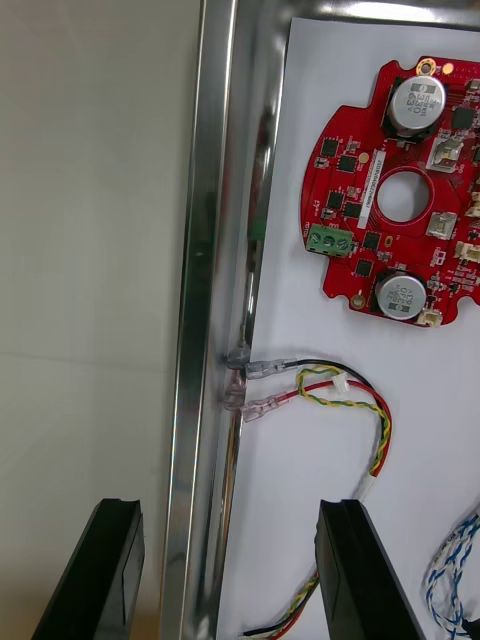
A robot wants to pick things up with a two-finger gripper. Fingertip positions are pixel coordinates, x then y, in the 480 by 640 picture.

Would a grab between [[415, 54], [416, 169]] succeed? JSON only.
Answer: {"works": true}

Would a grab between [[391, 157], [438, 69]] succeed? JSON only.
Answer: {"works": true}

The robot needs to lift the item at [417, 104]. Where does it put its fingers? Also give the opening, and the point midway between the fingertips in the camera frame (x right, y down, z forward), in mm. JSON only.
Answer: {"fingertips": [[363, 84], [459, 145]], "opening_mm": 39, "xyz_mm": [61, -70, 133]}

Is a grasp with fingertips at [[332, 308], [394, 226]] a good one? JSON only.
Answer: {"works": false, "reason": "slips"}

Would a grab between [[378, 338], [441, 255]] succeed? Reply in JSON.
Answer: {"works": true}

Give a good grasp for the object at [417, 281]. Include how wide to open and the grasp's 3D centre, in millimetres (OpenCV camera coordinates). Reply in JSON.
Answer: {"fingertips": [[355, 323], [439, 255]], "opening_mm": 38, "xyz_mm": [61, -11, 147]}

